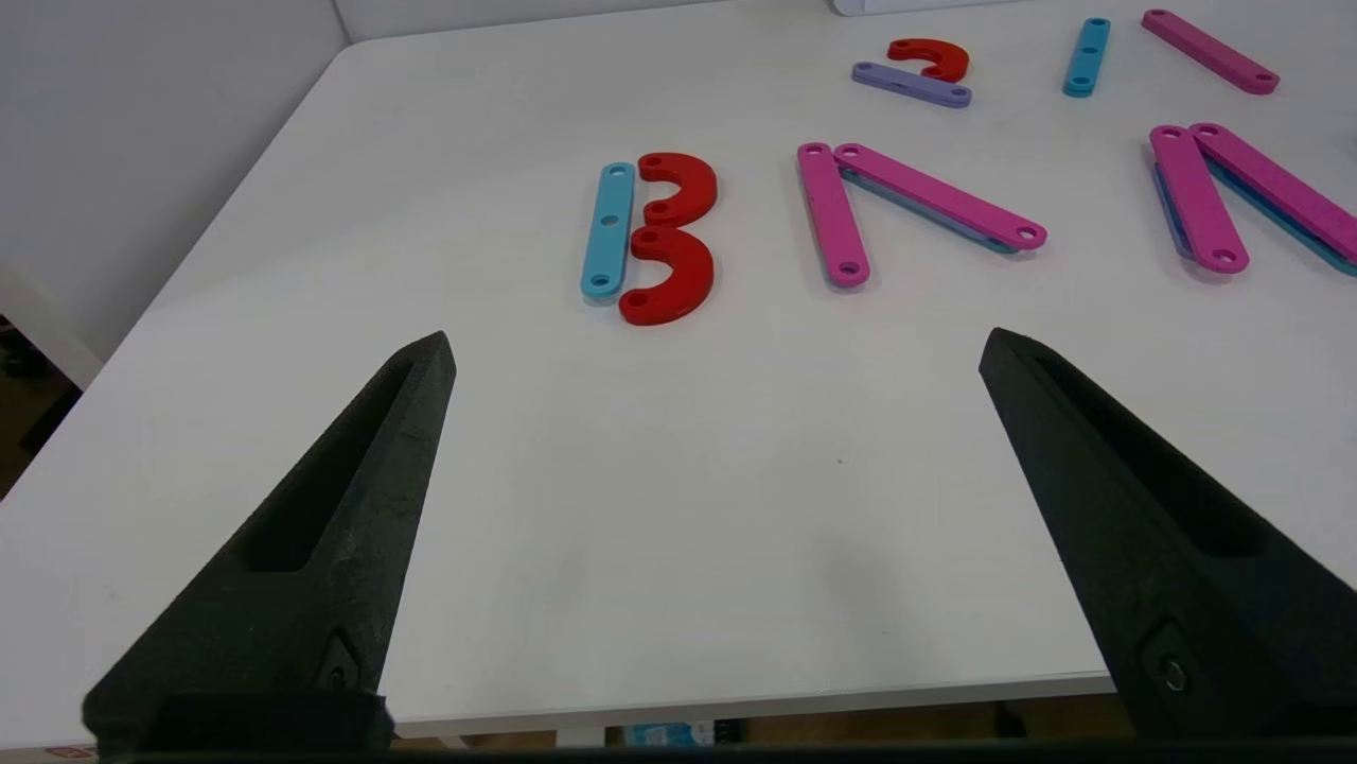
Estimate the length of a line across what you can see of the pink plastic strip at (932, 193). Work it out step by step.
Real span ~ 12.2 cm
Opposite edges: (836, 150), (1043, 243)
Span in the image = sqrt((1043 - 836)**2 + (243 - 150)**2) = 227 px
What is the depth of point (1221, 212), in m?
0.32
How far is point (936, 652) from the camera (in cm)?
21.1
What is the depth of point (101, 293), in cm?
37.5
